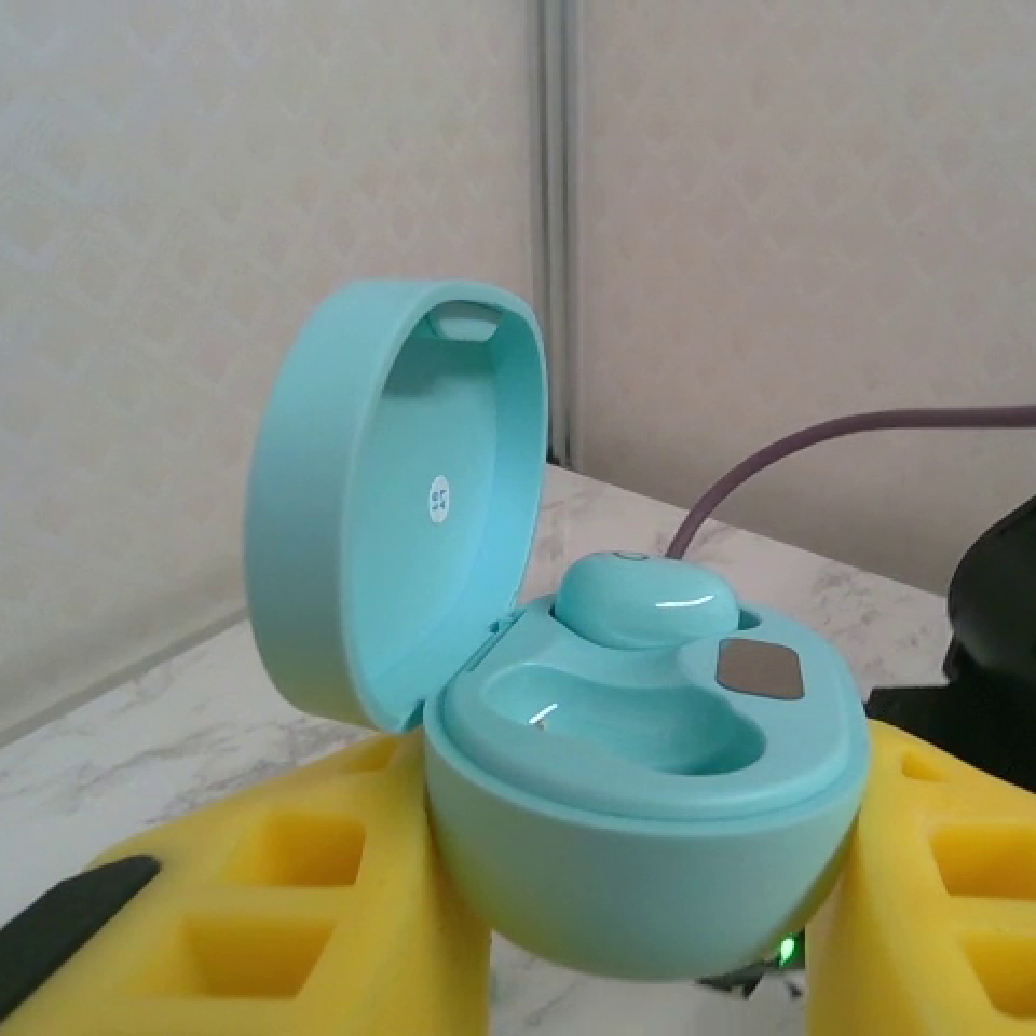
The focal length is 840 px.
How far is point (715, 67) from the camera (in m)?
0.718
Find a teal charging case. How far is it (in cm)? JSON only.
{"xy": [644, 812], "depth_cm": 6.7}
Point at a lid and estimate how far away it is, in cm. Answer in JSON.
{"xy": [385, 486], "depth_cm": 9.8}
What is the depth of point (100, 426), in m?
0.552
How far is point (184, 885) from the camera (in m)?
0.063
